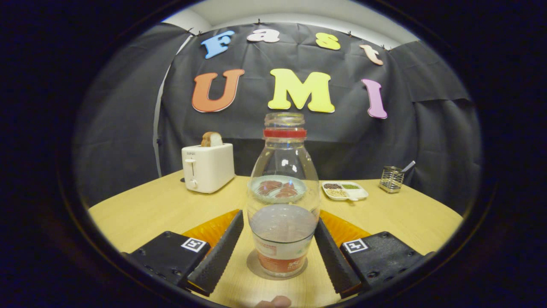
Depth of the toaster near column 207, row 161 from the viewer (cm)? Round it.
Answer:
38 cm
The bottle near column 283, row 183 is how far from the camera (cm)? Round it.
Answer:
9 cm
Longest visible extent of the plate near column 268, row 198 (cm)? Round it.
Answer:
4 cm
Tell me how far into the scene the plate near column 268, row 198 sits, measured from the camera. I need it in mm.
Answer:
95 mm
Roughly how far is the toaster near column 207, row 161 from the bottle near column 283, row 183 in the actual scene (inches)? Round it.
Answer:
14 in
